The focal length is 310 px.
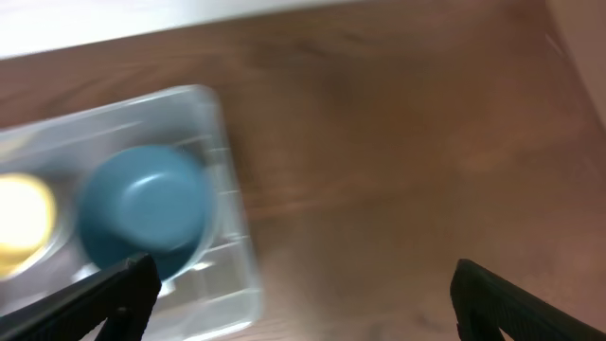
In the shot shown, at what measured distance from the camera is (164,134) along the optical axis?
0.479 metres

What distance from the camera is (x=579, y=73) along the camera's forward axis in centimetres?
53.2

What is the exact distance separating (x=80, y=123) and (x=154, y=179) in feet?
0.559

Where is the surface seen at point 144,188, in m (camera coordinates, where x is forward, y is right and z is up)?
(0.429, -0.219, -0.028)

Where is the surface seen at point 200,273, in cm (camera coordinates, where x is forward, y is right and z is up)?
(44.1, -14.4, -15.0)

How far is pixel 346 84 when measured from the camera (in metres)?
0.512

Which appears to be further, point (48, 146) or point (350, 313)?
point (48, 146)

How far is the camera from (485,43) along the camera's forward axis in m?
0.538

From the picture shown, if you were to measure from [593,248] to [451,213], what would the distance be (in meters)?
0.224

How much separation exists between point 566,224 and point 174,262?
1.931 feet

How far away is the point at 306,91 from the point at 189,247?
0.298 meters

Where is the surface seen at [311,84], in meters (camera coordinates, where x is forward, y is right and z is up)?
(0.510, 0.018, 0.140)

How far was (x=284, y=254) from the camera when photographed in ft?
1.483

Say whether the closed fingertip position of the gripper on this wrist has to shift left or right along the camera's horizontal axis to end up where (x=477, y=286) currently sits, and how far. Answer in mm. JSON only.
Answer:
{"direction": "right", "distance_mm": 48}

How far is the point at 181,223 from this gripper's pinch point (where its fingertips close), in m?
0.374

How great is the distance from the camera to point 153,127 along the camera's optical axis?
479 mm

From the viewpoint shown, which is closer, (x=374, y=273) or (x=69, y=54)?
(x=374, y=273)

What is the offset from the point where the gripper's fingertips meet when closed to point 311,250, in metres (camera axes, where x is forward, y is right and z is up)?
(0.360, 0.016, -0.085)

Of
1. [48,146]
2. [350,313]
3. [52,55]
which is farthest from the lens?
[52,55]

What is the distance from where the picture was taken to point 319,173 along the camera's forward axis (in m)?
0.479

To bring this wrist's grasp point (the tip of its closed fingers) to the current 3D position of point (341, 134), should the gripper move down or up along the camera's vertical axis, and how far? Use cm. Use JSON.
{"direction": "up", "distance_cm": 9.0}

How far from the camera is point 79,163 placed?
1.533 feet

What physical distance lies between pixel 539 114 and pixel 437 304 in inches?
14.20

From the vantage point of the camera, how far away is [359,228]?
1.520 ft

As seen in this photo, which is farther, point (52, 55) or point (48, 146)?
point (52, 55)

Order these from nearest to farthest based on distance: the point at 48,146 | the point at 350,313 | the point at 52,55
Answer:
1. the point at 350,313
2. the point at 48,146
3. the point at 52,55

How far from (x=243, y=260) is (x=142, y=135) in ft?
0.820
